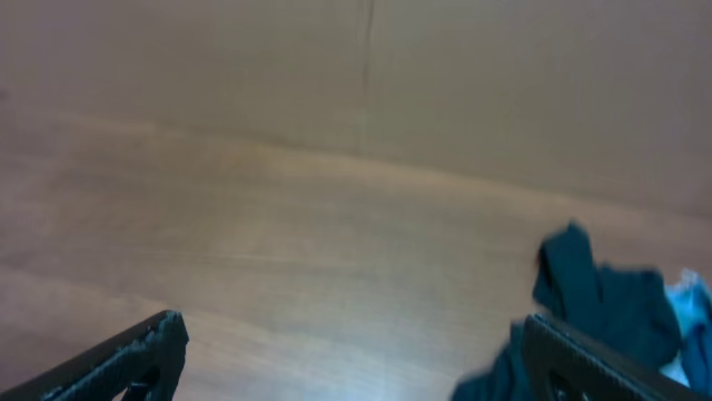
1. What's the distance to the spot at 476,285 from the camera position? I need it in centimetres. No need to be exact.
53
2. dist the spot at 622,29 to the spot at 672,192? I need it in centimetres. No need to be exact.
33
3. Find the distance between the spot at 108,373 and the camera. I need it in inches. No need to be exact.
3
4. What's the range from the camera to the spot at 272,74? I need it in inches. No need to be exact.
25
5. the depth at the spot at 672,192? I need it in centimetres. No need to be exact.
63
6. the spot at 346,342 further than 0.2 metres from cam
yes
